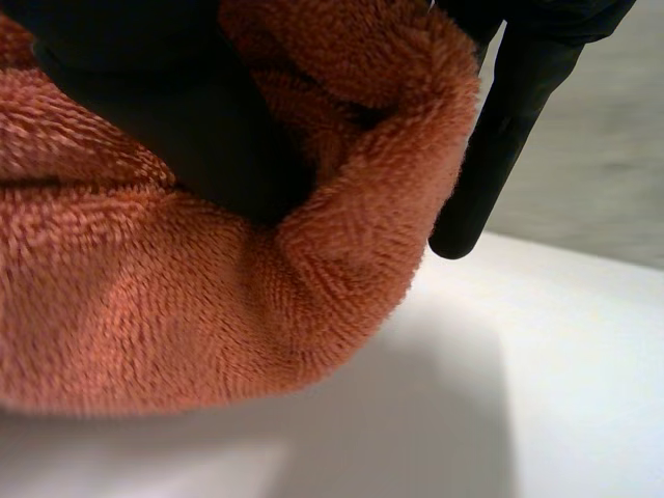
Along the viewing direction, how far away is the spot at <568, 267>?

Depth: 41.2 cm.

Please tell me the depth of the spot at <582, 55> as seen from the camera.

Roughly 45.1 cm.

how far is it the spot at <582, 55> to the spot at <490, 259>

Approximately 26.7 cm.

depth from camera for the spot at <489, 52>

Roughly 47.7 cm.

